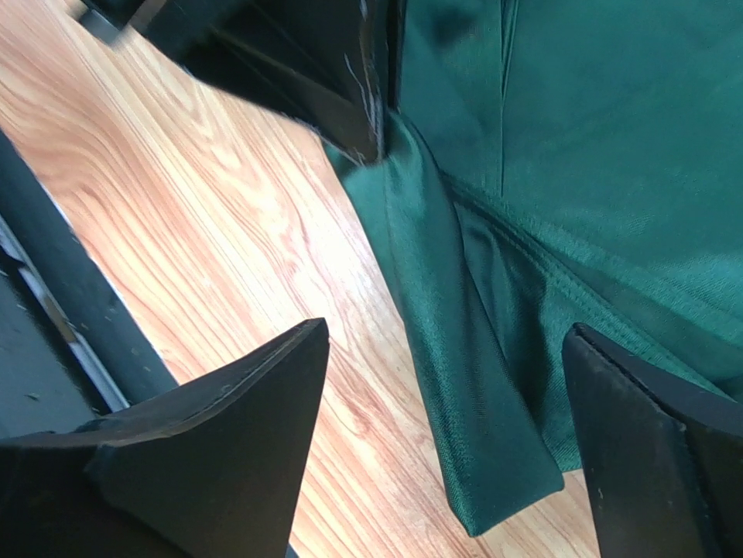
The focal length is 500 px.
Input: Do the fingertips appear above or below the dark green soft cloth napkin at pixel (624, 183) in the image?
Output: The fingertips appear below the dark green soft cloth napkin at pixel (624, 183) in the image.
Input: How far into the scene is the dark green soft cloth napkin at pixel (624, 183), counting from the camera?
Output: About 20.6 cm.
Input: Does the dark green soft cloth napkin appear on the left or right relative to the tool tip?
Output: My answer: right.
